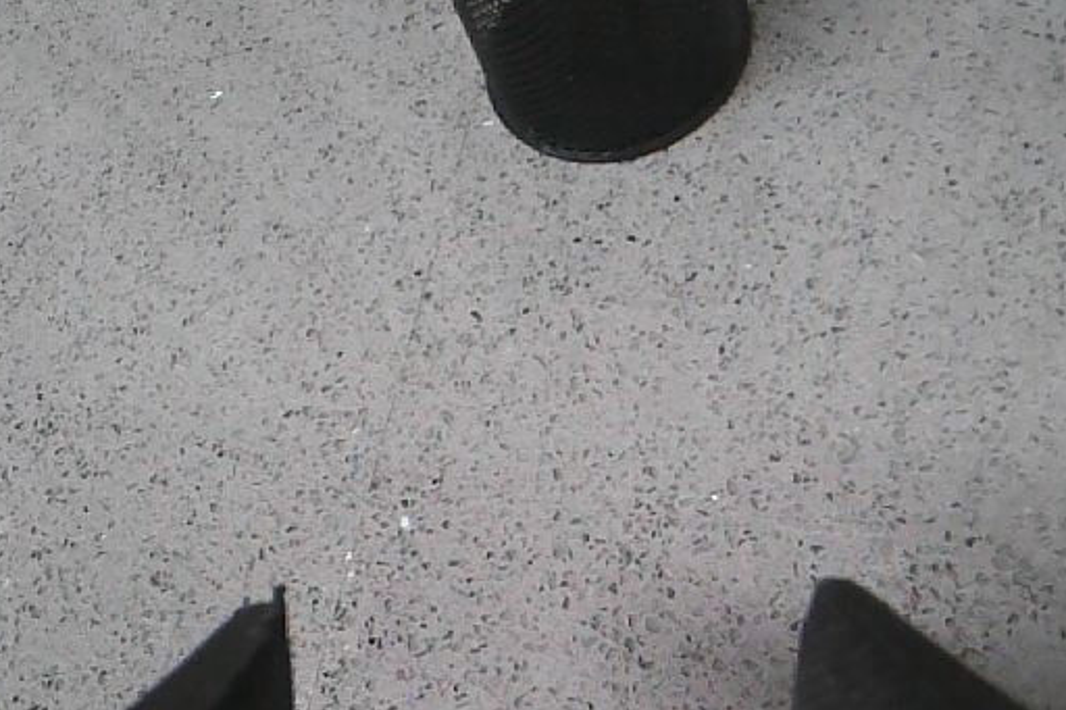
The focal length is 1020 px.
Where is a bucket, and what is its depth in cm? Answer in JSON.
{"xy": [592, 30], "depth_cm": 26.0}
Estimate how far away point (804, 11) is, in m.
0.304
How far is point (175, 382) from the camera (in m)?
0.310
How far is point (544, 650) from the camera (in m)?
0.252
